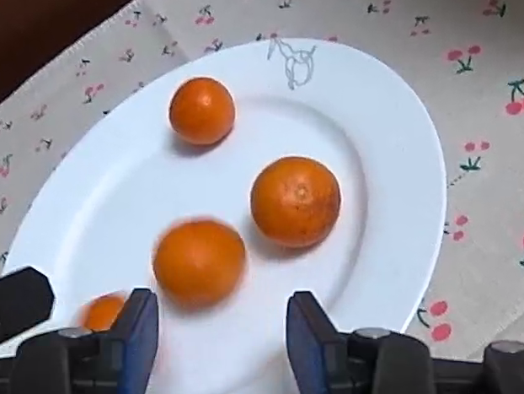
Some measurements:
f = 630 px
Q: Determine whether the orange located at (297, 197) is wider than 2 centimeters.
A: yes
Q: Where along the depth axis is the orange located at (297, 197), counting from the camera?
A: approximately 20.9 centimeters
